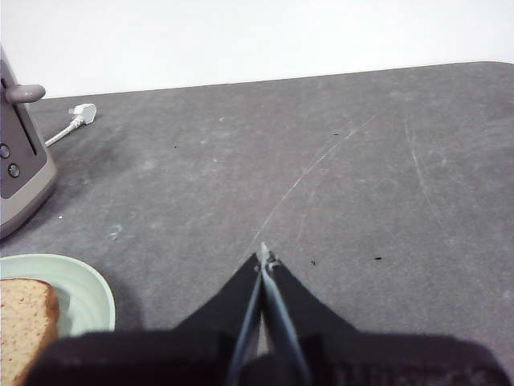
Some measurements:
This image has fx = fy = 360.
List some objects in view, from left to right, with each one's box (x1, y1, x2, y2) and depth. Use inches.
light green plate: [0, 254, 116, 337], 10.9 in
brown bread slice: [0, 279, 59, 386], 10.1 in
gray toaster: [0, 49, 57, 239], 14.7 in
white power plug: [45, 104, 96, 146], 24.1 in

